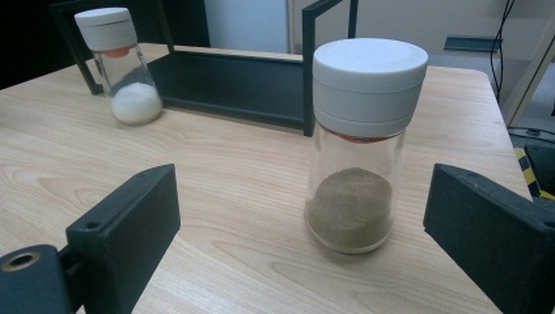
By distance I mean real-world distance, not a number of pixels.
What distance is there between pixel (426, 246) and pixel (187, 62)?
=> 0.539 m
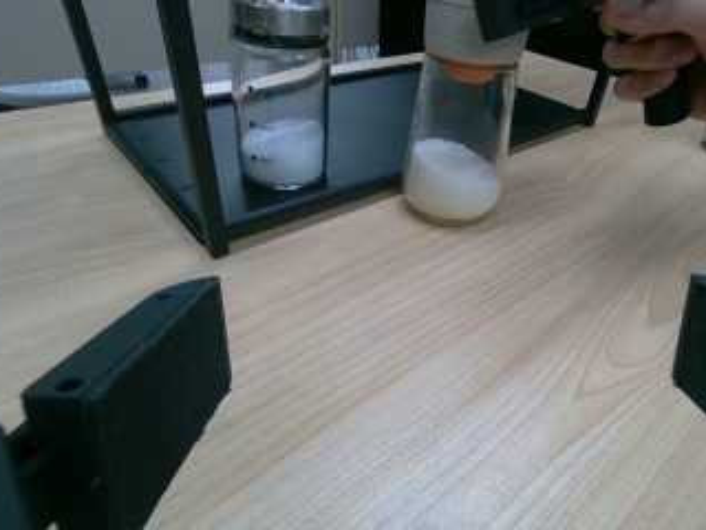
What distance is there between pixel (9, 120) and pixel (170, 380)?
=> 0.438 m
